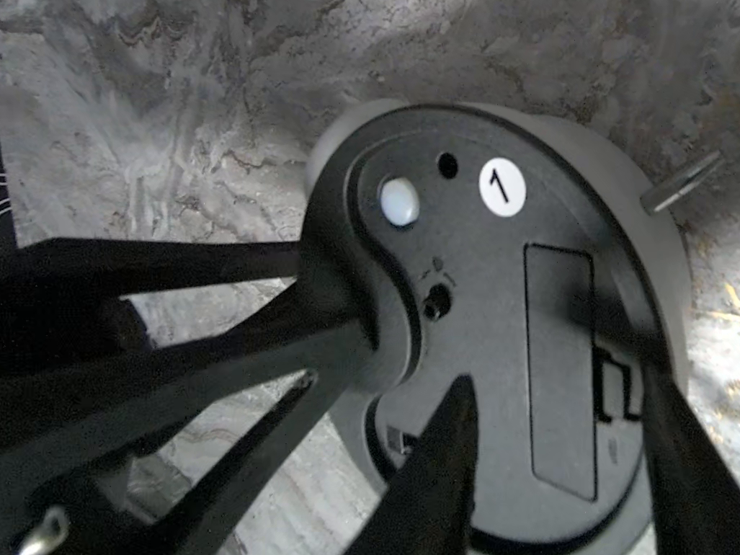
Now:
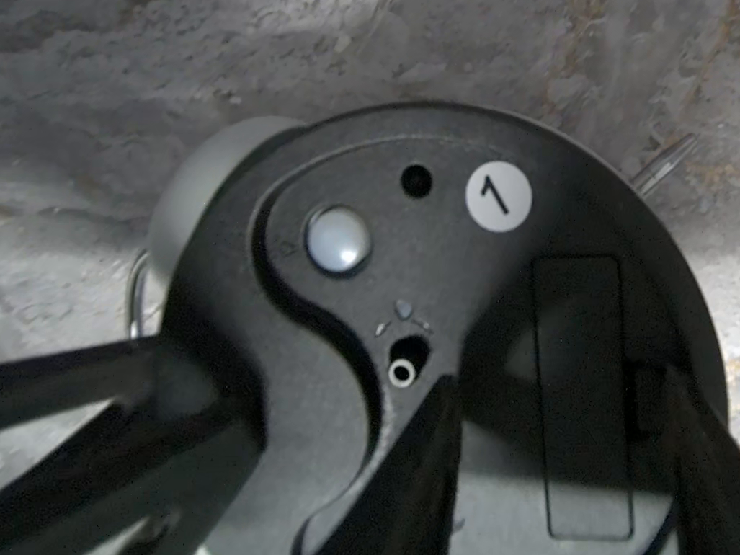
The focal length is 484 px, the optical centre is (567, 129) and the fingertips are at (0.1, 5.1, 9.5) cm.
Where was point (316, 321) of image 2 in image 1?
[383, 258]
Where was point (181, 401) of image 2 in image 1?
[315, 297]
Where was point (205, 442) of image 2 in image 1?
[332, 329]
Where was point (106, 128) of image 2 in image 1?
[312, 104]
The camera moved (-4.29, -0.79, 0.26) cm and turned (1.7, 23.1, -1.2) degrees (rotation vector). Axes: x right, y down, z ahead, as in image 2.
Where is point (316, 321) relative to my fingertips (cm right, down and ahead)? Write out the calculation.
Match in image 1: (383, 258)
Lens distortion: small
Corrected for the turn = (383, 258) rotated by (-1.7, -23.1, 1.2) degrees = (93, 308)
Disparity in x = 93 - 316 = -223 px
Pixels from centre = 93 - 567 = -474 px
Depth = (focal length * move right - pixels from centre * move ahead) / disparity = (484 * (-4.29) - (-474) * 0.26) / (-223) = (-2076.36 - (-123.24)) / (-223) = -1953.12 / (-223) = 8.8 cm
Right of the camera ≈ -4.5 cm
Down from the camera ≈ 3.2 cm
From the fingertips = (right, down, depth) - fingertips = (-4.5, 3.2, 8.8) - (0.1, 5.1, 9.5) = (-4.6, -1.9, -0.7) cm
Would the fingertips close on that exact spot? no
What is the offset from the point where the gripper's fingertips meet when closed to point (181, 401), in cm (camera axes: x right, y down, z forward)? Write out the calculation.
Match in image 1: (315, 297)
Lens distortion: small
Corrected for the turn = (315, 297) rotated by (-1.7, -23.1, 1.2) degrees = (-36, 375)
Disparity in x = -36 - 181 = -217 px
Pixels from centre = -36 - 567 = -603 px
Depth = (focal length * move right - pixels from centre * move ahead) / disparity = (484 * (-4.29) - (-603) * 0.26) / (-217) = (-2076.36 - (-156.78)) / (-217) = -1919.58 / (-217) = 8.8 cm
Right of the camera ≈ -7.1 cm
Down from the camera ≈ 4.7 cm
From the fingertips = (right, down, depth) - fingertips = (-7.1, 4.7, 8.8) - (0.1, 5.1, 9.5) = (-7.2, -0.4, -0.7) cm
Would the fingertips close on that exact spot? no
